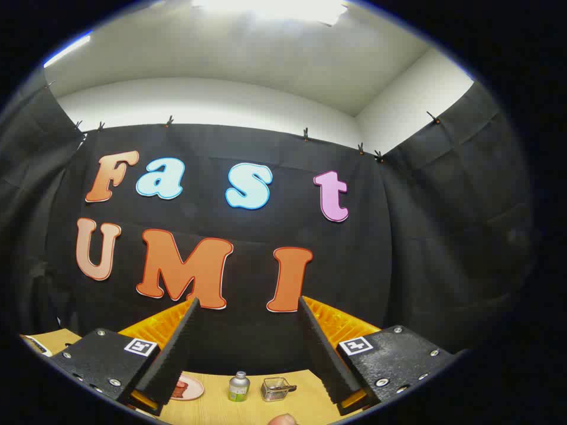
**Question:** Depth comparison between the spot at (385, 157) and the spot at (271, 195): which is farther? Format: JSON
**Answer:** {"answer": "spot at (385, 157)"}

**Question:** What's the z-distance of the spot at (87, 213) from the camera in centimeters? A rough figure will do. Format: JSON
**Answer:** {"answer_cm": 55}

**Question:** Which has the larger depth value, the spot at (175, 283) or the spot at (368, 127)? Format: JSON
**Answer:** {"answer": "spot at (368, 127)"}

**Question:** Tell me the distance from the viewpoint to the spot at (387, 197). Answer in centimeters. A rough figure will do. Format: JSON
**Answer:** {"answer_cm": 103}

**Question:** What's the camera depth reading for the spot at (106, 186) in centimeters? A rough figure will do. Format: JSON
**Answer:** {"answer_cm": 63}

